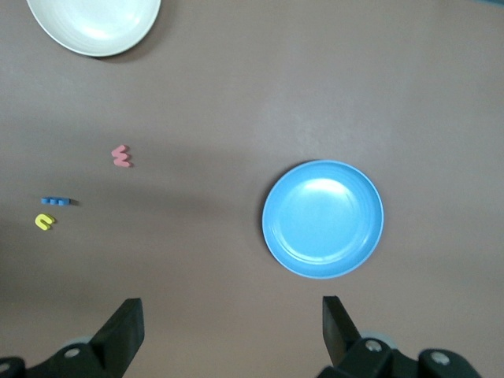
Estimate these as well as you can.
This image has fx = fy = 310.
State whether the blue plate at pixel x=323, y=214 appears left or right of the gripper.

right

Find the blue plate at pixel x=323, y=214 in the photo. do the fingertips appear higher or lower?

lower

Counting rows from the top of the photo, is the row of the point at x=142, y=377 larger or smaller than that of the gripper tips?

larger

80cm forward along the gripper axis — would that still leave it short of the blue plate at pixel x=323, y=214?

nope

